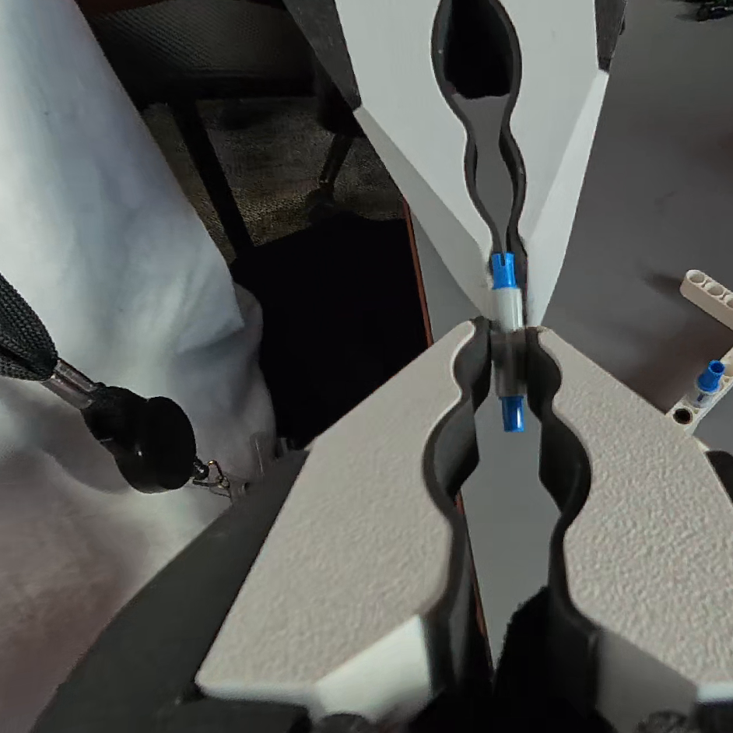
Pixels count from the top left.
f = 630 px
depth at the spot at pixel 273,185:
141 centimetres
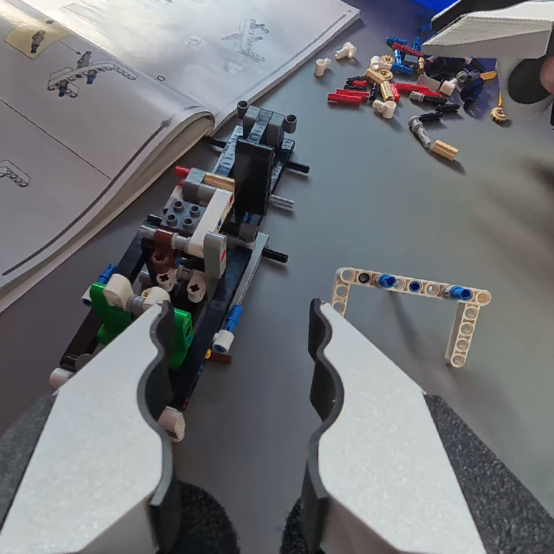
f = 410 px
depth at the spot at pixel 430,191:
29 centimetres
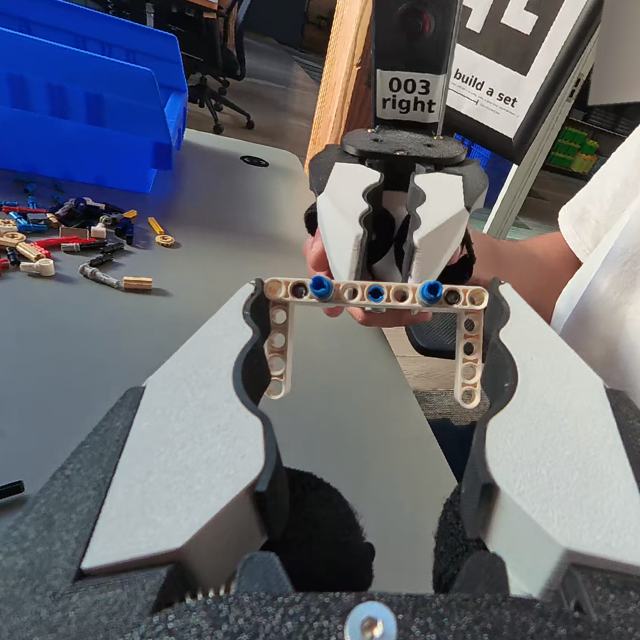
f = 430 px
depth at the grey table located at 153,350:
25 centimetres
